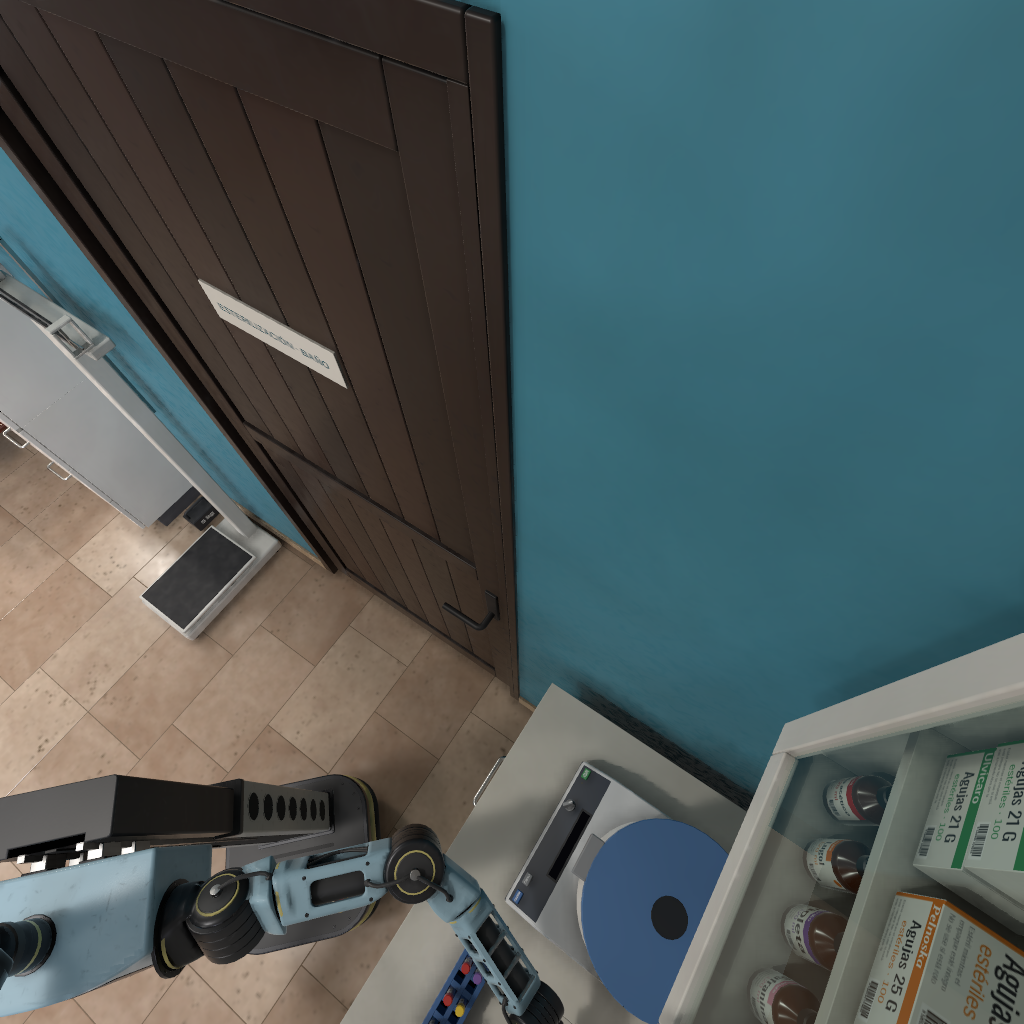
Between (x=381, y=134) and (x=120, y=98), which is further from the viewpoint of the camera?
(x=120, y=98)

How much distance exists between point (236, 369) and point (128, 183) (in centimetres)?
41.2

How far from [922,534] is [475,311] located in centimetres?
42.2

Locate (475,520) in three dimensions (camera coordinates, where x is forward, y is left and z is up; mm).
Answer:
(1048, 66, -15)

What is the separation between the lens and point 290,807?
4.928 ft

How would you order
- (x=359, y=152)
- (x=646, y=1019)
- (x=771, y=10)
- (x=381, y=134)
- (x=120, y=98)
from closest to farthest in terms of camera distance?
(x=771, y=10)
(x=381, y=134)
(x=359, y=152)
(x=120, y=98)
(x=646, y=1019)

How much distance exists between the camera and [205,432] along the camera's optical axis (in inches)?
69.67

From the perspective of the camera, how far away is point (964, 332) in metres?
0.324

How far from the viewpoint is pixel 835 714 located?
596mm

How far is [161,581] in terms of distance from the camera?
234.8 cm

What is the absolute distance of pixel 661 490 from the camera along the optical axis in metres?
0.610

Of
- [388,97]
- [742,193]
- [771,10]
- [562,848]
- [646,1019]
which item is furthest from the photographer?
[562,848]

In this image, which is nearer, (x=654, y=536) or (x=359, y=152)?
(x=359, y=152)

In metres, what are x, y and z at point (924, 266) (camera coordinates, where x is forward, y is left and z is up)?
(0.310, -0.221, 0.132)

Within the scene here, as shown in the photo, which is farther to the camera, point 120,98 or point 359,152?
point 120,98

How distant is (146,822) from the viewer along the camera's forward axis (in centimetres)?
93.7

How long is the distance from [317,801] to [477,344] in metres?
1.616

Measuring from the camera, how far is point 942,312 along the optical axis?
0.323 meters

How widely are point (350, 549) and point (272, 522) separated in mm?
589

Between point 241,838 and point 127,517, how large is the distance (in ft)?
5.437

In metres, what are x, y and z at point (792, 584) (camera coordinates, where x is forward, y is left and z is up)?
(0.604, -0.292, -0.076)

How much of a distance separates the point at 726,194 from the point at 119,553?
287.8 centimetres

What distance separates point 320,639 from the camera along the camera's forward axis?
2328 millimetres
